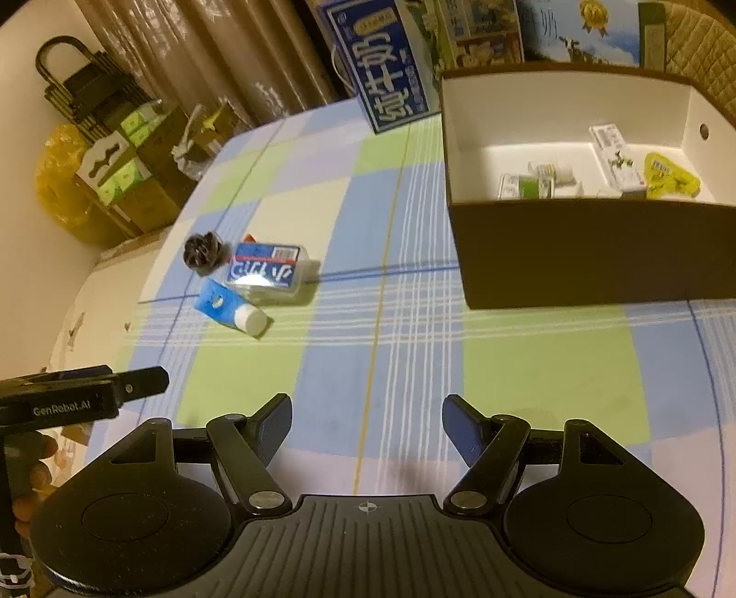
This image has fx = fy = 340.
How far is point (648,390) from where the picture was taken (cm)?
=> Close to 19.4cm.
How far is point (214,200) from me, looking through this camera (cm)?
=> It's about 54.5cm away.
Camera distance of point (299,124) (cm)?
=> The depth is 59.5cm.
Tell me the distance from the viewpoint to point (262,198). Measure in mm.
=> I'd estimate 485mm.
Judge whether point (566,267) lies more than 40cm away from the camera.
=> no
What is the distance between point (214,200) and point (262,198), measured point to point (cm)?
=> About 13.1cm.
